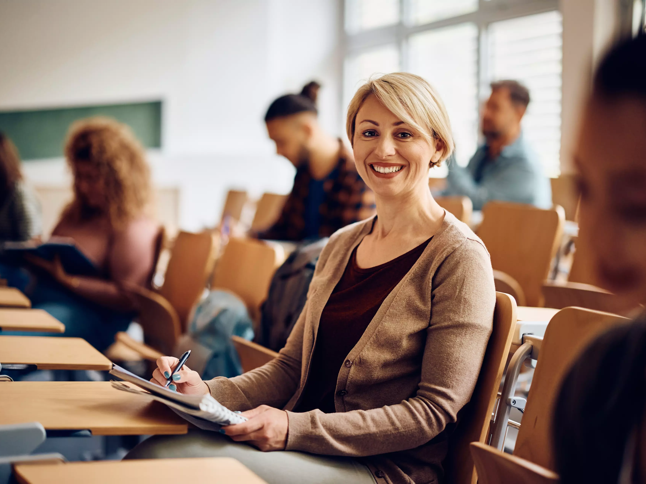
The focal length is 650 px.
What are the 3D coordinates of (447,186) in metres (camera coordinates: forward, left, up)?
(4.20, -0.81, 0.36)

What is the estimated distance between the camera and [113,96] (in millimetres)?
7126

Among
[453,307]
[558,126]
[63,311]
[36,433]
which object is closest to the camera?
[36,433]

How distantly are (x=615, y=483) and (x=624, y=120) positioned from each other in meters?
0.39

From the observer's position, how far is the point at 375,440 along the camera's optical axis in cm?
124

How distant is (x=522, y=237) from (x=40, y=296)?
7.52ft

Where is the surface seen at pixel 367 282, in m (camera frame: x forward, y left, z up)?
(1.47, -0.10, -0.09)

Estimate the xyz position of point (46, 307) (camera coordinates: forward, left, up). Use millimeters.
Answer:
(2983, 1270, -303)

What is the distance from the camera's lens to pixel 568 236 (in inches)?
137

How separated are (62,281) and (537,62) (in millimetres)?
4623

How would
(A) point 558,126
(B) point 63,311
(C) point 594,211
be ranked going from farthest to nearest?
(A) point 558,126 → (B) point 63,311 → (C) point 594,211

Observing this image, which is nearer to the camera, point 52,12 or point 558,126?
point 558,126

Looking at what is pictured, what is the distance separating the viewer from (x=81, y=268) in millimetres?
3086

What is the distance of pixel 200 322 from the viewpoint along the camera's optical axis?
2.48 meters

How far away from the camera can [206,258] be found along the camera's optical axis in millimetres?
3051

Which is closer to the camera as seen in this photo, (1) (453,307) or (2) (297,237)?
(1) (453,307)

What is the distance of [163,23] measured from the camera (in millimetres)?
7343

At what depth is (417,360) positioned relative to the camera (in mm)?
1335

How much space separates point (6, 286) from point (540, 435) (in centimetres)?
264

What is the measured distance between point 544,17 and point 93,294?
4798 millimetres

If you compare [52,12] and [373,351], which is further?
[52,12]

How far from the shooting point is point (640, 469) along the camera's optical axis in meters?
0.70

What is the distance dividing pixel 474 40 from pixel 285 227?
4.13m
